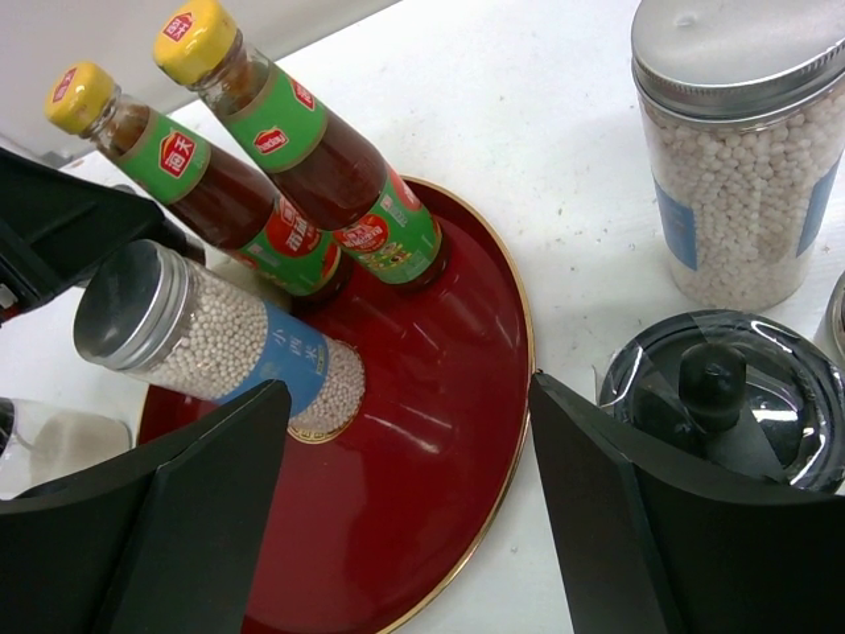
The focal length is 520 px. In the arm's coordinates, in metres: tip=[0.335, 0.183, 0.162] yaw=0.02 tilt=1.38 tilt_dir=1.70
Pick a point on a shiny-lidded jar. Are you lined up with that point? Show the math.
Shiny-lidded jar: at (741, 85)
Spot straight below the gripper: (549, 472)
Offset right in the picture ≈ 0.101 m
Offset up in the picture ≈ 0.060 m
Picture right, in the arm's axes = (cos(yaw), sin(yaw)) = (cos(0.02), sin(0.02)) = (1.000, 0.020)
Picture up, in the arm's axes = (-sin(yaw), cos(yaw)) = (-0.020, 1.000)
Move = offset right · picture right + offset up · picture up = 0.101 · (1.000, 0.020) + 0.060 · (-0.020, 1.000) = (0.100, 0.062) m
Target = tip + move = (0.335, 0.183) + (0.100, 0.062) = (0.435, 0.245) m
Distance to move = √(0.100² + 0.062²) = 0.118 m
Lined up (within 0.02 m)? 0.118 ≥ 0.02, so no
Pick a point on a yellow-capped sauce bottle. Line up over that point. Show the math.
Yellow-capped sauce bottle: at (324, 165)
Spot straight below the gripper: (549, 472)
Offset right in the picture ≈ -0.054 m
Offset up in the picture ≈ 0.123 m
Picture right, in the arm's axes = (cos(yaw), sin(yaw)) = (cos(0.02), sin(0.02)) = (1.000, 0.020)
Picture up, in the arm's axes = (-sin(yaw), cos(yaw)) = (-0.020, 1.000)
Move = offset right · picture right + offset up · picture up = -0.054 · (1.000, 0.020) + 0.123 · (-0.020, 1.000) = (-0.056, 0.122) m
Target = tip + move = (0.335, 0.183) + (-0.056, 0.122) = (0.279, 0.305) m
Distance to move = √((-0.056)² + 0.122²) = 0.134 m
Lined up already (within 0.02 m)? 0.134 ≥ 0.02, so no
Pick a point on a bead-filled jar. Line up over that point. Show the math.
Bead-filled jar: at (160, 320)
Spot straight below the gripper: (549, 472)
Offset right in the picture ≈ -0.109 m
Offset up in the picture ≈ 0.046 m
Picture right, in the arm's axes = (cos(yaw), sin(yaw)) = (cos(0.02), sin(0.02)) = (1.000, 0.020)
Picture up, in the arm's axes = (-sin(yaw), cos(yaw)) = (-0.020, 1.000)
Move = offset right · picture right + offset up · picture up = -0.109 · (1.000, 0.020) + 0.046 · (-0.020, 1.000) = (-0.110, 0.044) m
Target = tip + move = (0.335, 0.183) + (-0.110, 0.044) = (0.225, 0.227) m
Distance to move = √((-0.110)² + 0.044²) = 0.118 m
Lined up already (within 0.02 m)? 0.118 ≥ 0.02, so no
